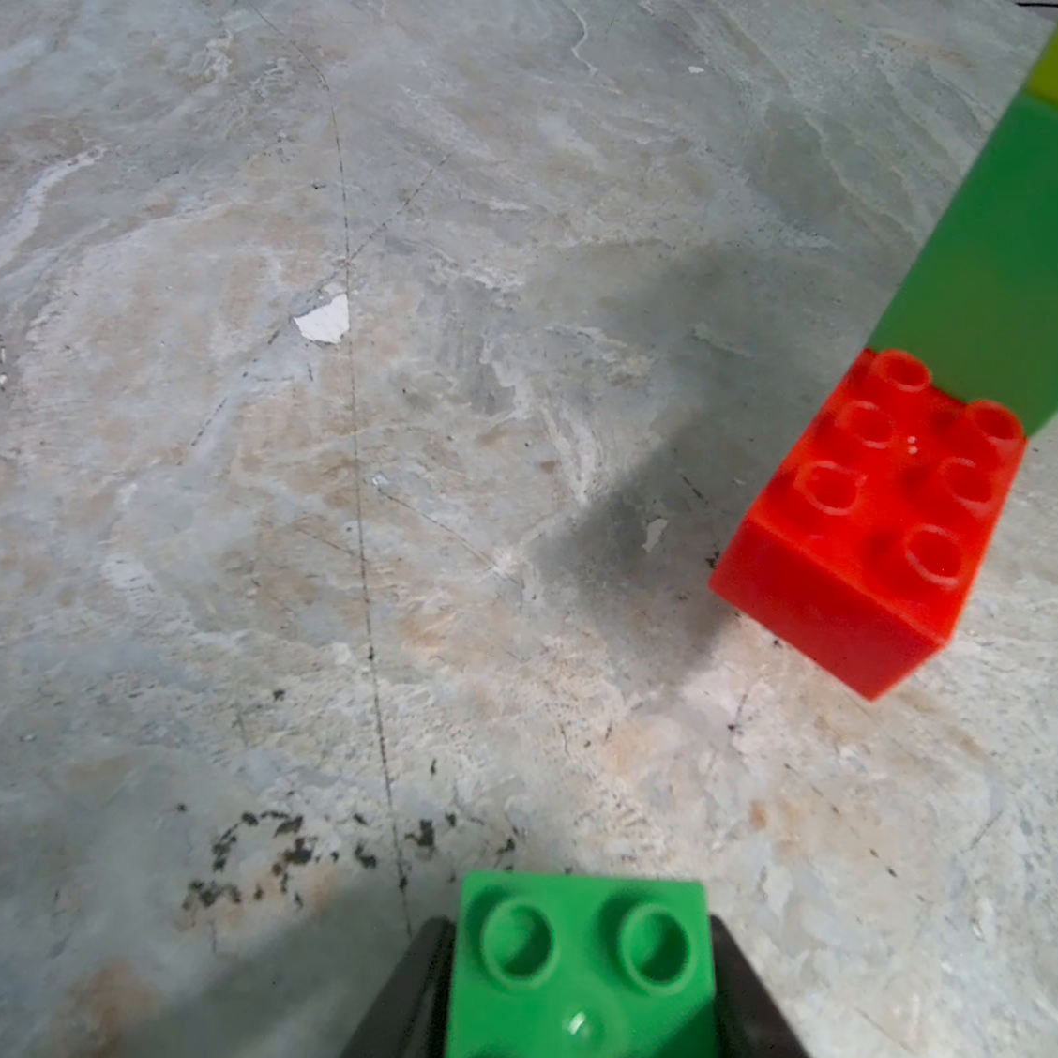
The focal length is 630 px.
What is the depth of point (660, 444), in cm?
17.9
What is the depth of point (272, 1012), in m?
0.102
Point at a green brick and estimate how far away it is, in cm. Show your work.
Pixel: (580, 1021)
Opposite edges: (450, 998), (713, 998)
Size in pixels = 713 - 450 = 263 px
Physical size ≈ 3.1 cm
Distance = focal length * physical size / size in pixels = 630 * 3.1 / 263 = 7.4 cm
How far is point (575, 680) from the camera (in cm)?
13.9
